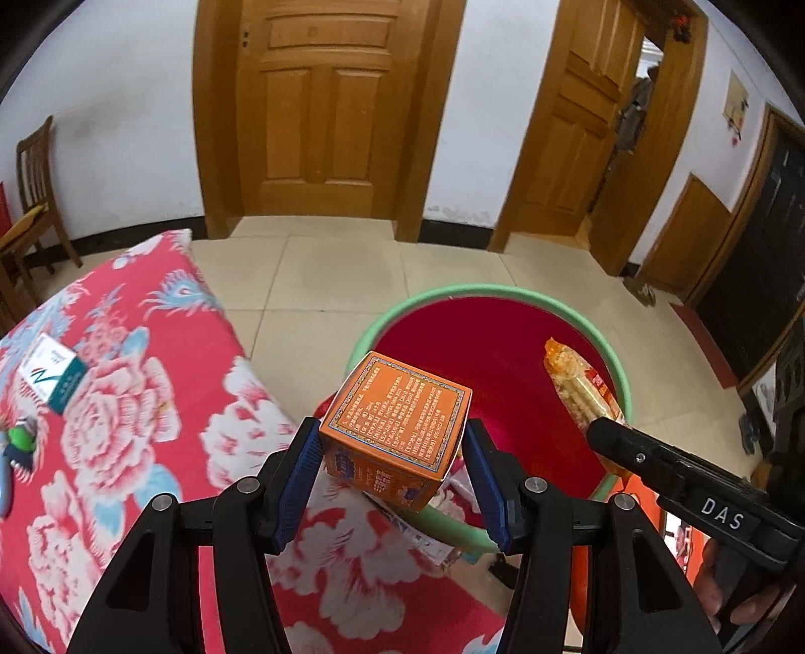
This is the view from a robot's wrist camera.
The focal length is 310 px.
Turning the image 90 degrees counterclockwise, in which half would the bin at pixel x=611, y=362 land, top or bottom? top
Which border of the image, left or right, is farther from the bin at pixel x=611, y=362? left
